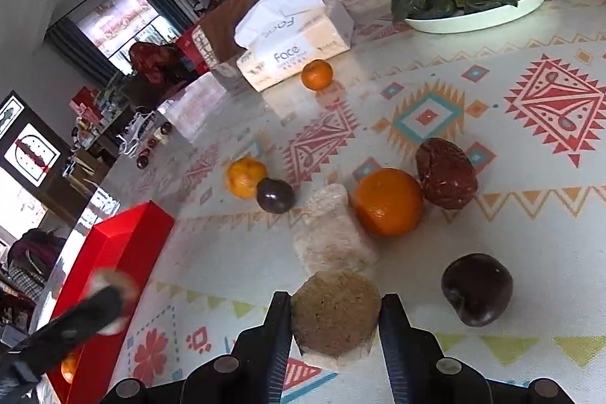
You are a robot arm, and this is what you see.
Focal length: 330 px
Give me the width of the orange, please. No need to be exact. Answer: Approx. 0.03 meters.
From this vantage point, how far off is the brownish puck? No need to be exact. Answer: Approx. 0.11 meters.
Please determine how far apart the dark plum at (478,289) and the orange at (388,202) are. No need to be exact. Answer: Approx. 0.06 meters.
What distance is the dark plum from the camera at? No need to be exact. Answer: Approx. 0.11 meters.
